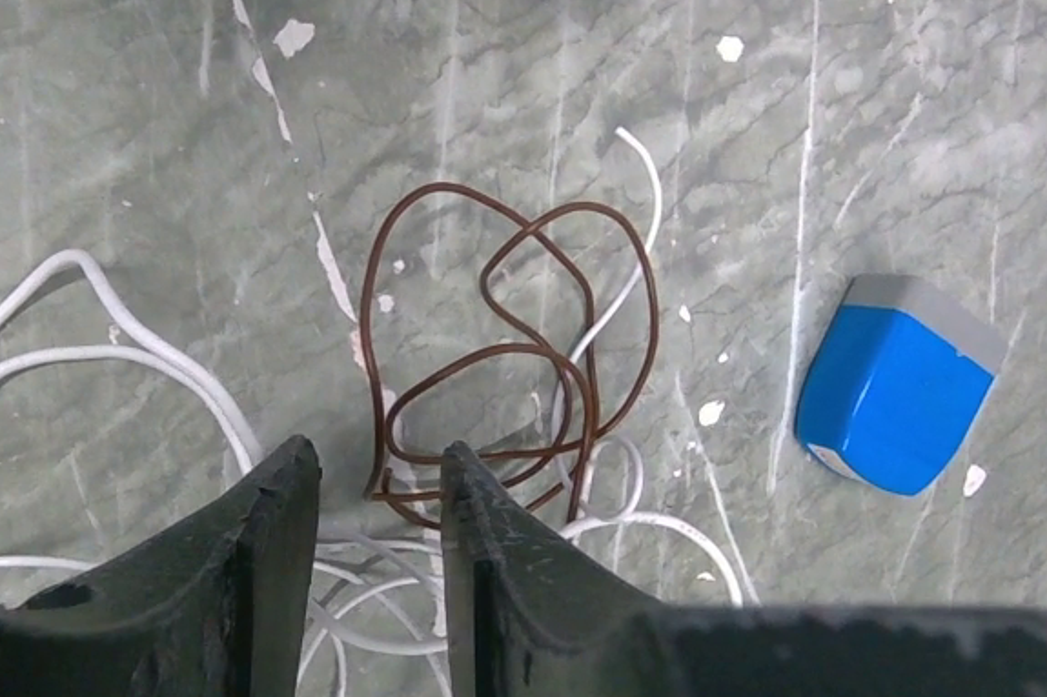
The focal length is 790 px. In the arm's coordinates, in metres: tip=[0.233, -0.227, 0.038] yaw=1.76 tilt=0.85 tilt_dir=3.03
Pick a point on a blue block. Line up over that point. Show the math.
Blue block: at (907, 361)
Spot straight below the gripper: (337, 426)
Error right in the image ≈ 0.147 m
Error up in the image ≈ 0.016 m
Image right, in the arm's axes = (cos(yaw), sin(yaw)) = (cos(1.76), sin(1.76)) = (-0.188, 0.982)
Image up, in the arm's axes = (-sin(yaw), cos(yaw)) = (-0.982, -0.188)
Move = error right × image right + error up × image up = 0.147 × (-0.188, 0.982) + 0.016 × (-0.982, -0.188) = (-0.043, 0.141) m
Target = tip + move = (0.233, -0.227) + (-0.043, 0.141) = (0.190, -0.086) m
Length of the move = √((-0.043)² + 0.141²) = 0.147 m
Lined up before moving (within 0.02 m)? 0.147 ≥ 0.02, so no
